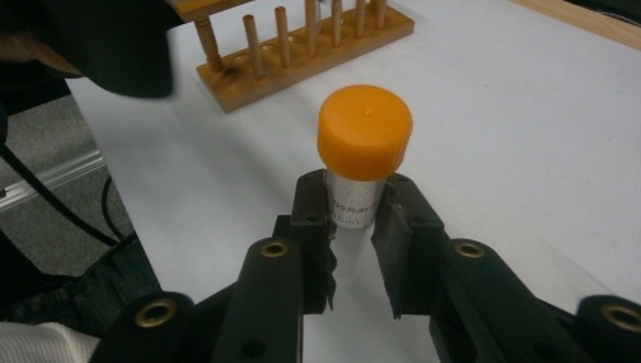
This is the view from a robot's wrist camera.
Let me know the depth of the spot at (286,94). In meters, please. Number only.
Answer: 0.325
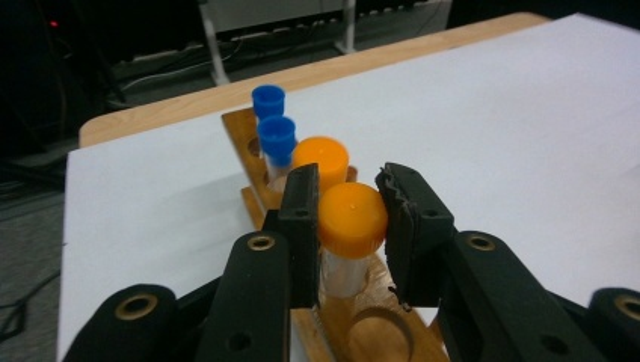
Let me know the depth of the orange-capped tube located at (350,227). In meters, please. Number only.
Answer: 0.087
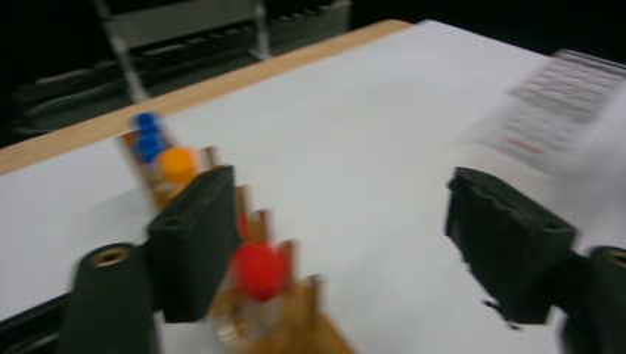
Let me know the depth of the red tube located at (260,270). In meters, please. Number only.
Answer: 0.165
